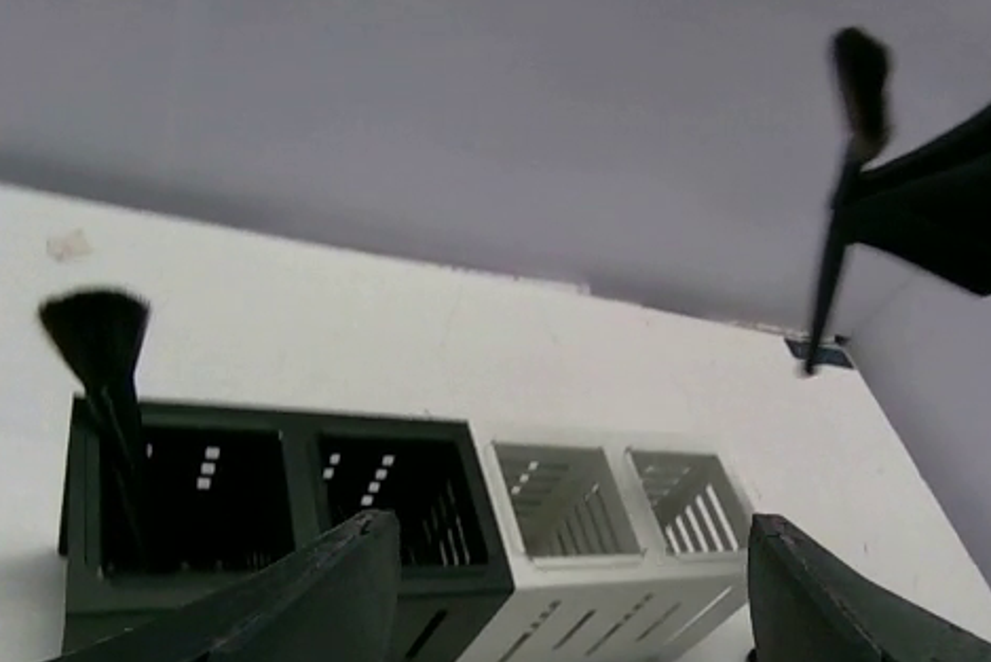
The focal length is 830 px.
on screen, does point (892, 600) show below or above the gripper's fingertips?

Point (892, 600) appears below the gripper's fingertips in the shot.

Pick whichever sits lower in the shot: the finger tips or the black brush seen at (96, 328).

The finger tips are lower in the shot.

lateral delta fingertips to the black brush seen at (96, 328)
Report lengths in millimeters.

197 millimeters to the left.

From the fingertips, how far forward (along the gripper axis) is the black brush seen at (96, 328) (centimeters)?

The black brush seen at (96, 328): 15.9 centimeters.

